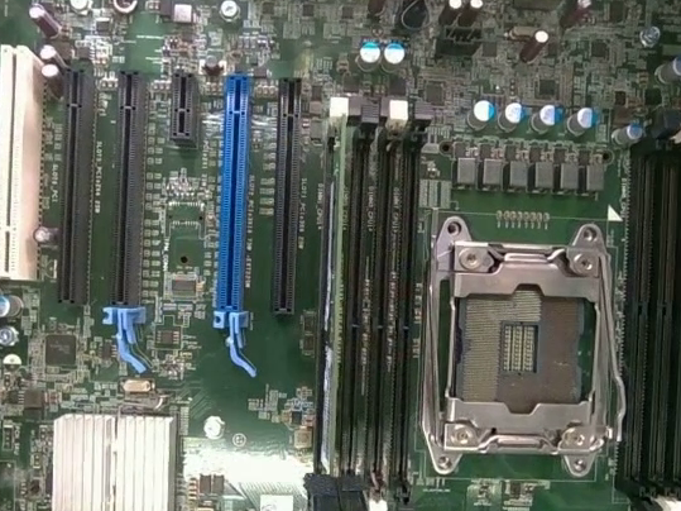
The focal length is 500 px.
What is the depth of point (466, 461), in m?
0.202
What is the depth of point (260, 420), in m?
0.199
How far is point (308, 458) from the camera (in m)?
0.200
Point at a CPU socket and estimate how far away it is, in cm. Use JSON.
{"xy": [521, 353], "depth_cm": 20.0}
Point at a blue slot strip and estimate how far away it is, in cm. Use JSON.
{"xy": [231, 318], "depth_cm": 18.6}
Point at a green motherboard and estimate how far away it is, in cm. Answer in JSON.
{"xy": [238, 435], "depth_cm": 19.9}
